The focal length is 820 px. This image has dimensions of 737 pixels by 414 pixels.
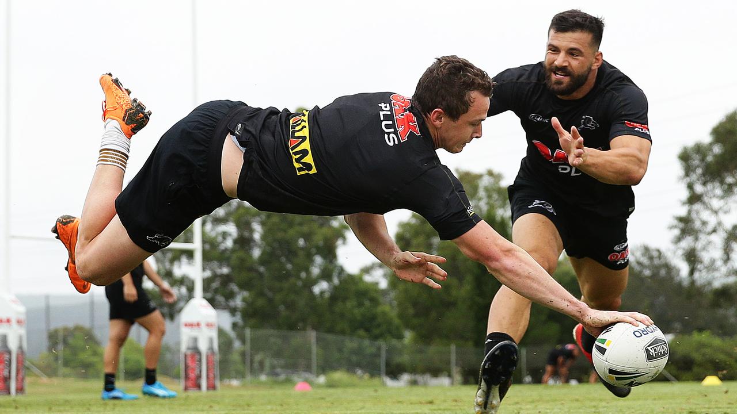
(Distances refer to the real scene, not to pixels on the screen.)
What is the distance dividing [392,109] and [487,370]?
157cm

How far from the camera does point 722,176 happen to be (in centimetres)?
3769

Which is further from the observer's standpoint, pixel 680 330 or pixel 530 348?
pixel 680 330

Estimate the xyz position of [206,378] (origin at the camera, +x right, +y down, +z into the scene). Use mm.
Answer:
(-2900, 3064, 14586)

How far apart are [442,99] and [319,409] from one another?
13.1 ft

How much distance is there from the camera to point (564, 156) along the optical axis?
5285 millimetres

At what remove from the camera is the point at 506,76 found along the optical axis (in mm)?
5453

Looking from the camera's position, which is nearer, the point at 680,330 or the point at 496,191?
the point at 680,330

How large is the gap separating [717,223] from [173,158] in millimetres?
37978

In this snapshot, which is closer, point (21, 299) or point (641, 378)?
point (641, 378)

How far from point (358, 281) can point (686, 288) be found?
16133mm

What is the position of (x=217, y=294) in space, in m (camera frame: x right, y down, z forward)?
(-7.50, 4.35, 40.62)

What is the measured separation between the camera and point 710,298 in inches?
1406

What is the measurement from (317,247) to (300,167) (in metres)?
35.4

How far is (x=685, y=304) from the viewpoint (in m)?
38.3

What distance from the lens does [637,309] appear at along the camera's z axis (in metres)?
37.1

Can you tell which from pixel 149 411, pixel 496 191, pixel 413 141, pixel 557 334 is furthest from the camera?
pixel 496 191

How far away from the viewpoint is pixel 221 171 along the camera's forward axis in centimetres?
428

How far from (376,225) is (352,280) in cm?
3611

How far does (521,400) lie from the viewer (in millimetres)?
8164

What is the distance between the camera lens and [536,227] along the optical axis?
207 inches

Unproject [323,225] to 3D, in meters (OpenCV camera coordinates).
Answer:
(-2.15, 0.90, 39.25)

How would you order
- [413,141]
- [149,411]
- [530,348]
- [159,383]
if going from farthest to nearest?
[530,348]
[159,383]
[149,411]
[413,141]
